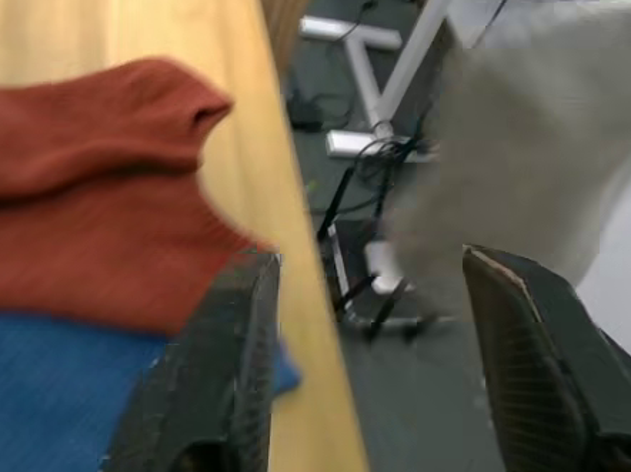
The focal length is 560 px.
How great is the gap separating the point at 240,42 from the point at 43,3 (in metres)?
0.13

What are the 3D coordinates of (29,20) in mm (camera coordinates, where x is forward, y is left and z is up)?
(347, 182, 137)

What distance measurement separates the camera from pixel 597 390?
2.43 inches

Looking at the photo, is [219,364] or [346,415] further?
[346,415]

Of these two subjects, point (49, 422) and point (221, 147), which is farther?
point (221, 147)

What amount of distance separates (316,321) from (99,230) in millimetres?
108

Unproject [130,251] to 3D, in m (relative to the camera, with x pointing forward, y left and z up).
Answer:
(0.249, 0.082, -0.007)

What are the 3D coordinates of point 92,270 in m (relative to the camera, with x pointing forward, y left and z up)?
(0.237, 0.094, -0.014)

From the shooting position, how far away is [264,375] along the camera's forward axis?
80mm

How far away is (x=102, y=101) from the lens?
29.6cm

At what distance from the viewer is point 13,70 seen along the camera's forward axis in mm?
314

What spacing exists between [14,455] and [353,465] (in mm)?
129

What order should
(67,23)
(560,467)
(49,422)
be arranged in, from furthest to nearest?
(67,23), (49,422), (560,467)

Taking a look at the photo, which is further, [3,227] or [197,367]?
[3,227]

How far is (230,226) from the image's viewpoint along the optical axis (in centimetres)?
27.1

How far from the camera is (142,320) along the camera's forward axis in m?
0.23

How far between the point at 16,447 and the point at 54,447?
12 millimetres

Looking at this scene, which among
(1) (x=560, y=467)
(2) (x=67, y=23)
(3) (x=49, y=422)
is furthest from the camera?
(2) (x=67, y=23)

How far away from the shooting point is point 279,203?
303mm

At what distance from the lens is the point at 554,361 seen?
6.6 centimetres

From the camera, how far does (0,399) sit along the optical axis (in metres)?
0.20

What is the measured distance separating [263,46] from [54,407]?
0.899 feet

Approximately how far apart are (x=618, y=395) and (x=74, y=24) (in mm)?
384
